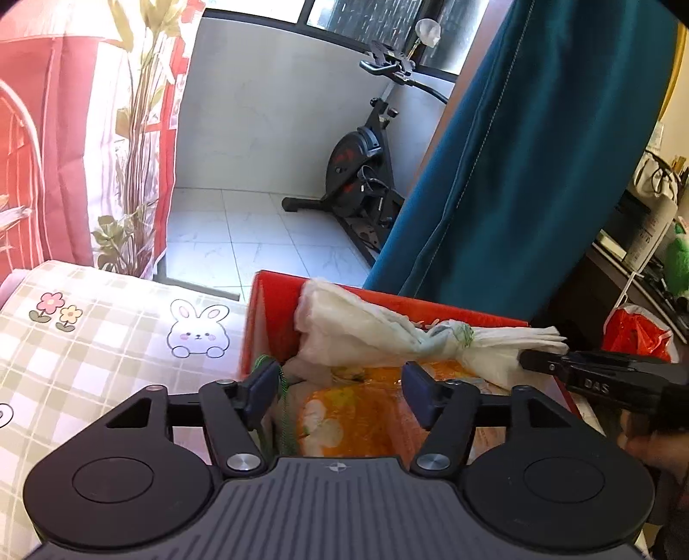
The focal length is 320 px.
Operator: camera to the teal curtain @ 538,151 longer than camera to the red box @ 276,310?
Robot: yes
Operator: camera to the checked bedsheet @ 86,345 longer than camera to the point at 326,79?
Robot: no
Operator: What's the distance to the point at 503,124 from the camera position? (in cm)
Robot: about 30.5 centimeters
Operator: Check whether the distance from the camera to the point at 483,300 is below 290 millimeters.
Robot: no
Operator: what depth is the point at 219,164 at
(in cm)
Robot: about 166.5 centimeters
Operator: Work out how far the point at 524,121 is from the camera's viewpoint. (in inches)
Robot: about 11.8 inches
